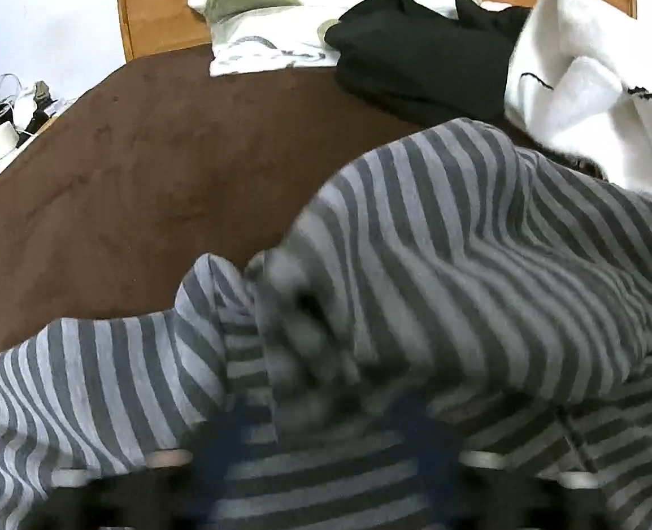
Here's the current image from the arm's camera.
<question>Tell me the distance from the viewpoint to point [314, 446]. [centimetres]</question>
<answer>13.8 centimetres</answer>
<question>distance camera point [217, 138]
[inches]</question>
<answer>13.7 inches</answer>
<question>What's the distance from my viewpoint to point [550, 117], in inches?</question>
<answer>13.1 inches</answer>
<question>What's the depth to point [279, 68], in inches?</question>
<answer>20.9 inches</answer>
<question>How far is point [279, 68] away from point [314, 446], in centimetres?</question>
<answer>58.1 centimetres</answer>
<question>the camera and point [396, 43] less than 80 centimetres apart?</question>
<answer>yes</answer>
